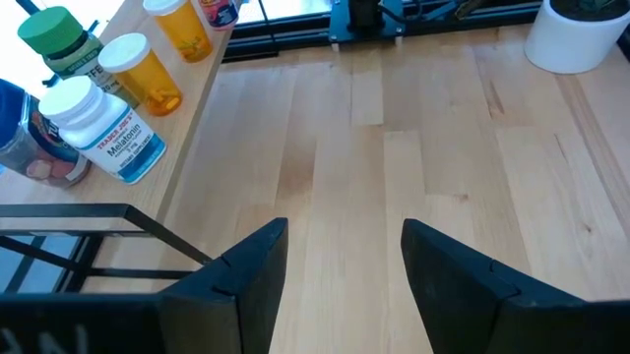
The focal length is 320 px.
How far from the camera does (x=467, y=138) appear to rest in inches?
16.07

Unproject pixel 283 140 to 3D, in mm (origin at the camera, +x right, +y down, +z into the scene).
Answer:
(-50, -57, 462)

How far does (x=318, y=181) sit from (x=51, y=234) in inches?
10.69

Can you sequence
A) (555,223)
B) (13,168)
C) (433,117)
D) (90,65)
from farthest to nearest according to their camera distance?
(433,117) > (555,223) > (90,65) > (13,168)

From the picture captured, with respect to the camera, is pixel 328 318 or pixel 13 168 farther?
pixel 328 318

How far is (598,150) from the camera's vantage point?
1.209 ft

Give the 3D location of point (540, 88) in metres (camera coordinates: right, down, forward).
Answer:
(0.303, -0.123, 0.428)

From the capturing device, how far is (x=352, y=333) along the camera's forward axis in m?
0.315

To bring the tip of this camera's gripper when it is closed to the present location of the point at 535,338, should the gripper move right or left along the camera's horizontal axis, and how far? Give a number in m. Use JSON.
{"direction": "right", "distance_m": 0.024}

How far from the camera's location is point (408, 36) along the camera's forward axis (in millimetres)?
529

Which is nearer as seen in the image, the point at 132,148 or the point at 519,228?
the point at 132,148

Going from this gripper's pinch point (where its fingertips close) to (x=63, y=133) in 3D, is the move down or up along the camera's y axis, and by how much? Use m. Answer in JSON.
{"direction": "up", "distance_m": 0.052}

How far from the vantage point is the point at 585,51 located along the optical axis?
0.402m

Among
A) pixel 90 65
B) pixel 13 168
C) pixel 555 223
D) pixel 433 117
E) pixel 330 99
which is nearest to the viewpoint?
pixel 13 168

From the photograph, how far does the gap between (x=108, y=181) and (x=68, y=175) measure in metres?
0.033

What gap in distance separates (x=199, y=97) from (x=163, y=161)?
0.078m

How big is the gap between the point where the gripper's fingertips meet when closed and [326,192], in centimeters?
29.4

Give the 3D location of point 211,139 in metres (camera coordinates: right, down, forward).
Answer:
(-0.163, -0.062, 0.488)

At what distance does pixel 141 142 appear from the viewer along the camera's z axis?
26.1 cm

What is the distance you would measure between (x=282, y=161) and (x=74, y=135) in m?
0.250

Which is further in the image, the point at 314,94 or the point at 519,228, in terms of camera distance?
the point at 314,94

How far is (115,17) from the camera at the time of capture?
440mm

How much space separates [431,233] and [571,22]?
455 millimetres

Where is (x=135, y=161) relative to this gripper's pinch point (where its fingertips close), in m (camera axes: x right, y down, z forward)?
(-0.161, -0.034, 0.153)

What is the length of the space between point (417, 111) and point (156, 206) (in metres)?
0.350

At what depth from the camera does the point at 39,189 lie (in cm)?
28.4

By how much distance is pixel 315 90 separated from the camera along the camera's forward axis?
1.647 ft
